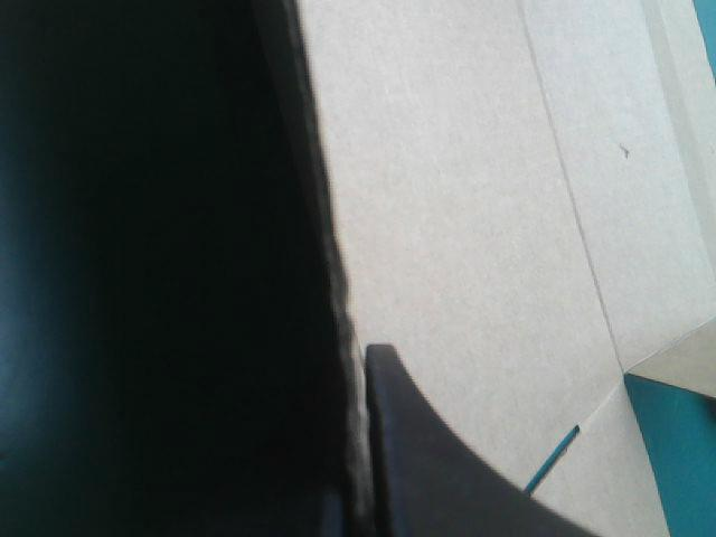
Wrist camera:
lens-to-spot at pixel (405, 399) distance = 91 mm.
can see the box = Yes.
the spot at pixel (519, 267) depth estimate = 233 mm.
